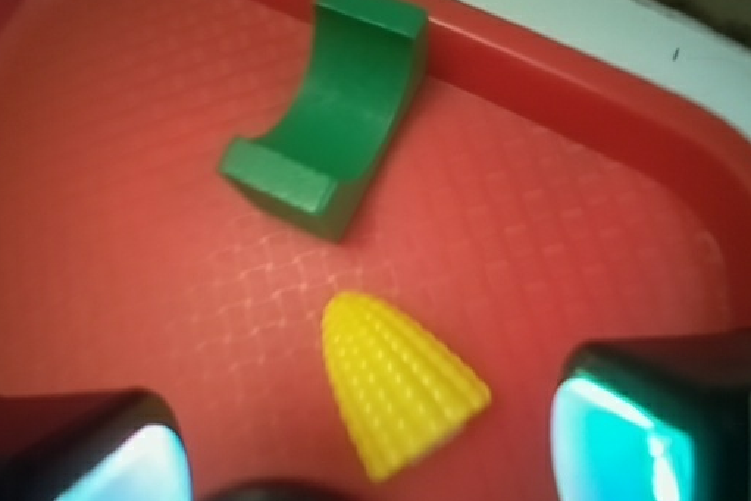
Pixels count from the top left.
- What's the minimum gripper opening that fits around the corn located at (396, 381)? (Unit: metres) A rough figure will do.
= 0.03
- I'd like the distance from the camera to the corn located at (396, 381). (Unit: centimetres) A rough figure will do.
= 10
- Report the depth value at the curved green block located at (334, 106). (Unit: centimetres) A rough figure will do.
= 14
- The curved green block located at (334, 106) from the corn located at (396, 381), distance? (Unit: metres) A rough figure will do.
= 0.08
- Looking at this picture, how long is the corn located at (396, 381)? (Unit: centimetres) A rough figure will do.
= 4
